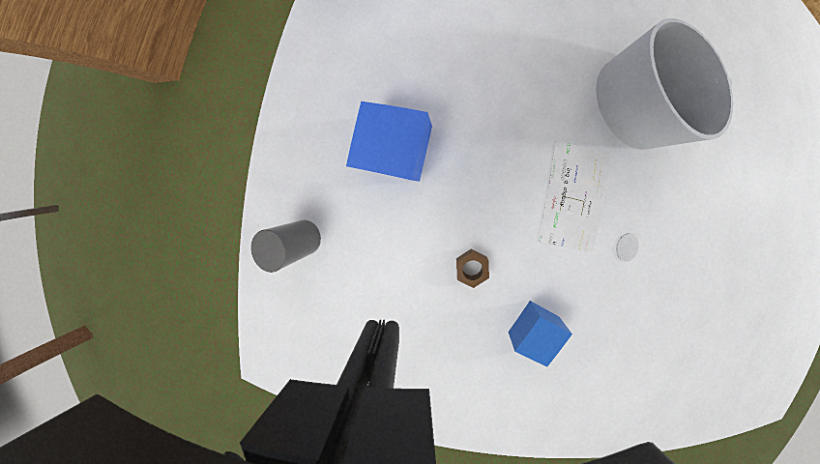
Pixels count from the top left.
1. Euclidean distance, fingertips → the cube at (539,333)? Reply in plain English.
The Euclidean distance from the gripper fingertips to the cube at (539,333) is 137 mm.
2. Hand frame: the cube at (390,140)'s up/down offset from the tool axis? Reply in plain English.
The up/down move of the end effector in its own frame that lines it up with the cube at (390,140) is 109 mm up.
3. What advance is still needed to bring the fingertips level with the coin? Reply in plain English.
The gripper's remaining advance to be level with the coin is 84 mm.
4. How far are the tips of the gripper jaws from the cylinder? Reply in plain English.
From the end effector fingertips to the cylinder it is 104 mm.
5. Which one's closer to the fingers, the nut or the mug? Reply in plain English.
Of the two candidates, the nut and the mug, the one nearest the TCP is the nut.
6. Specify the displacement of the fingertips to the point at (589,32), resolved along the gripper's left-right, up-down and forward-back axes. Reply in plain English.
For the tool tip to get to the point at (589,32), move it 176 mm right, 230 mm up and 65 mm forward.
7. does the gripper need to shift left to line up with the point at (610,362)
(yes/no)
No
